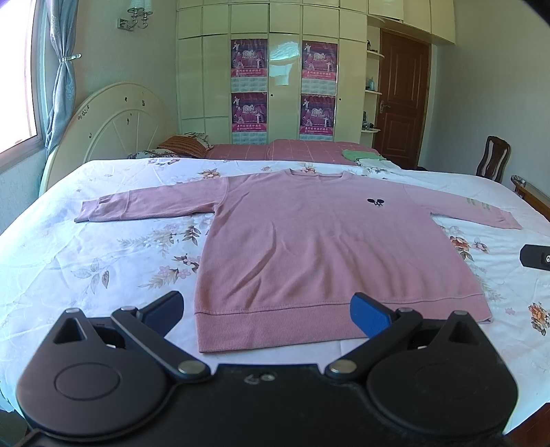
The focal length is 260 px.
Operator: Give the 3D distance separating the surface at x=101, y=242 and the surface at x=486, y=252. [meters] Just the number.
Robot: 0.818
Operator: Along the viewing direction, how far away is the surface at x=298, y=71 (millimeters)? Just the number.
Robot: 2285
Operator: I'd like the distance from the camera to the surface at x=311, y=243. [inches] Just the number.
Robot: 17.5
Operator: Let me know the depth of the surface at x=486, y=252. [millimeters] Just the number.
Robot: 416
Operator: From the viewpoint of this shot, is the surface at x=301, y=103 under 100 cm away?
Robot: no
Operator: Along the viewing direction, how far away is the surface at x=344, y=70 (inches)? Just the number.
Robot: 89.2
